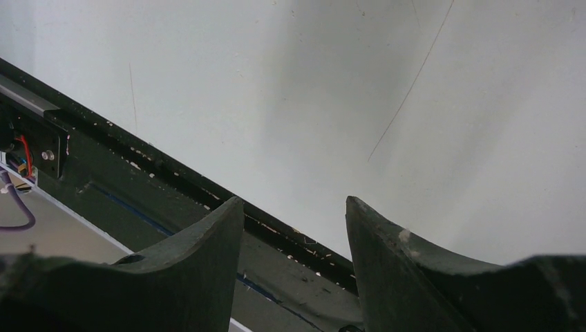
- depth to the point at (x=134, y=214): 359 mm.
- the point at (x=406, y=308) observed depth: 68 mm.
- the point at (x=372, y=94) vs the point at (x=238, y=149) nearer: The point at (x=372, y=94).
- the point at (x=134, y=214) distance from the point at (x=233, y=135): 178 mm.
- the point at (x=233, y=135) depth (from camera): 285 mm.
